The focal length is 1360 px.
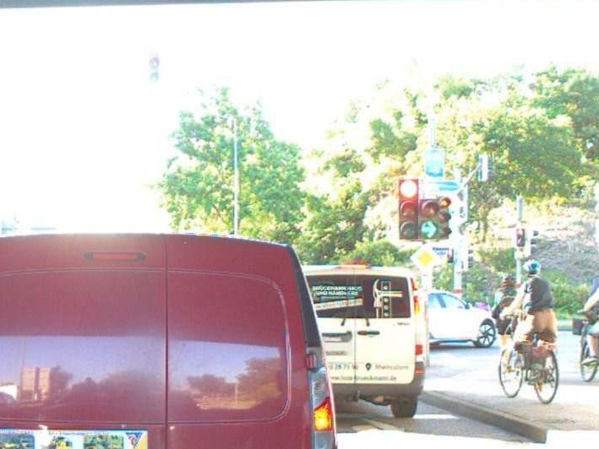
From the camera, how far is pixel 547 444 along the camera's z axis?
48.6ft

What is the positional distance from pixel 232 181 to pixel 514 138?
1525 cm

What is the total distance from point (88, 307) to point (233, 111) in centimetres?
6783

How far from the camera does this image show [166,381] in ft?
16.5

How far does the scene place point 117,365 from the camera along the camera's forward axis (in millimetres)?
5004

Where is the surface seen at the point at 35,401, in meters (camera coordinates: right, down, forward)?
(-0.97, 0.62, 4.92)

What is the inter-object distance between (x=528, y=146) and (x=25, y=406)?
223 feet

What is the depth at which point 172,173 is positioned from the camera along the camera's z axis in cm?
7431

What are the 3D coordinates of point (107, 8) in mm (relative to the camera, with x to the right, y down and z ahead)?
(-2653, -2857, 18856)

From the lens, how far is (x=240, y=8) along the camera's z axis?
1916 centimetres

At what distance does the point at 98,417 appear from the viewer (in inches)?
195

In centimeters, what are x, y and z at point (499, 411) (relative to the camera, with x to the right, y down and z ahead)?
(244, 220, 1711)

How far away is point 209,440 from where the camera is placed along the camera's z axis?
501 cm

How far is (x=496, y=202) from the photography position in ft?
236

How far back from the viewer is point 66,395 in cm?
497

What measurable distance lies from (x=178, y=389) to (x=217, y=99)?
233ft
